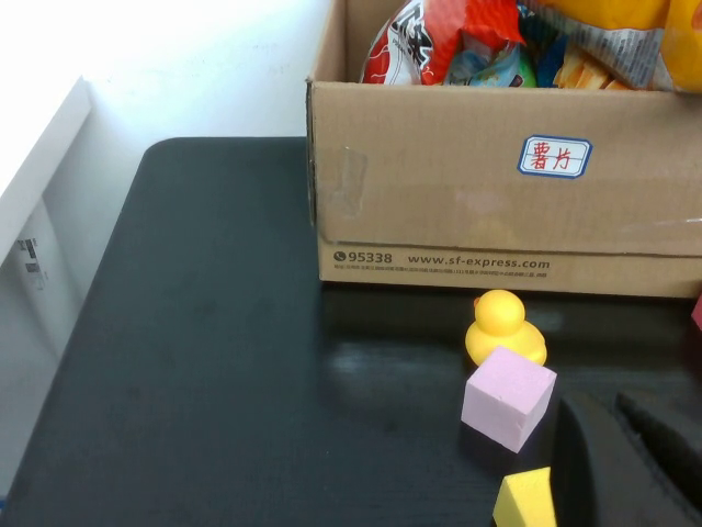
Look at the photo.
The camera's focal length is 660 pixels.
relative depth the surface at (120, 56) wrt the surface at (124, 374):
0.191 m
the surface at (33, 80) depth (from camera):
0.620 m
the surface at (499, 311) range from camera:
0.408 m
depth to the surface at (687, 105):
0.372 m
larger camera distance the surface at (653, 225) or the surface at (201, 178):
The surface at (201, 178)
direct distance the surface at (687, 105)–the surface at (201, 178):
0.395 m
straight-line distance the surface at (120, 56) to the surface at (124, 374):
0.332 m
